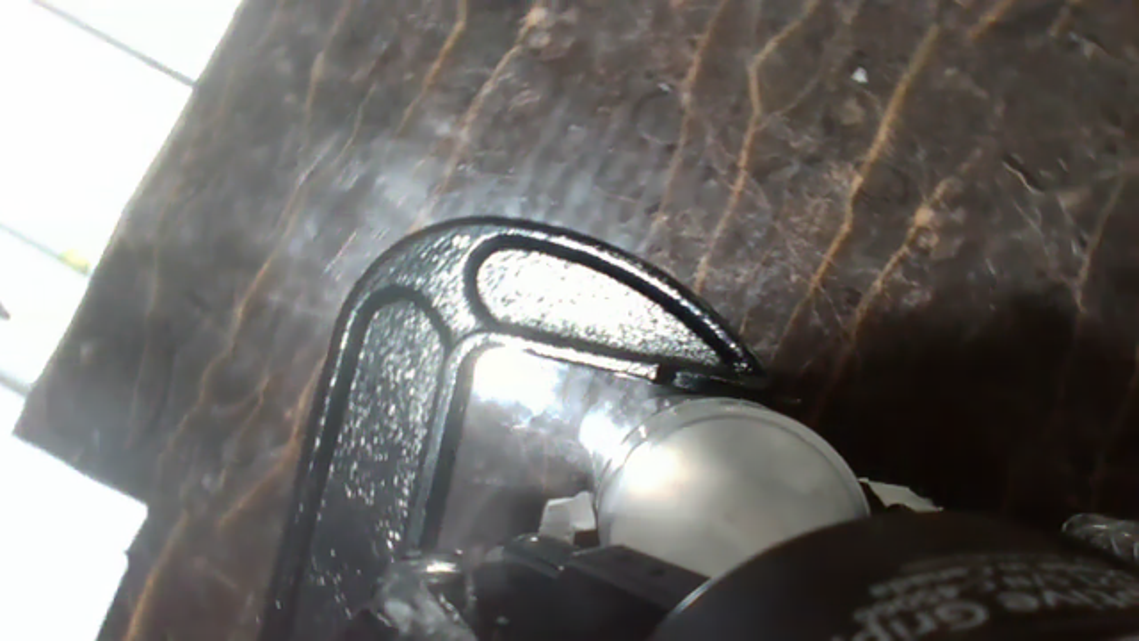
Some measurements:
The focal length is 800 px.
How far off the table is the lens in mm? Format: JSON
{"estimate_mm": 270}
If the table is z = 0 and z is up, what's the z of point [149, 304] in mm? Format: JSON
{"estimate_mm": 0}
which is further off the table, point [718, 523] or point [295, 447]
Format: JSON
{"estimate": "point [718, 523]"}
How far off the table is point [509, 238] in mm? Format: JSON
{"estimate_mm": 15}
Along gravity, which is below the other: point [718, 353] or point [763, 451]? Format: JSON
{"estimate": "point [718, 353]"}
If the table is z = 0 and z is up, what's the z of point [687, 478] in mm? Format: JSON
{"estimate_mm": 73}
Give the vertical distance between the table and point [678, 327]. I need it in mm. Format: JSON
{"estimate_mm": 17}
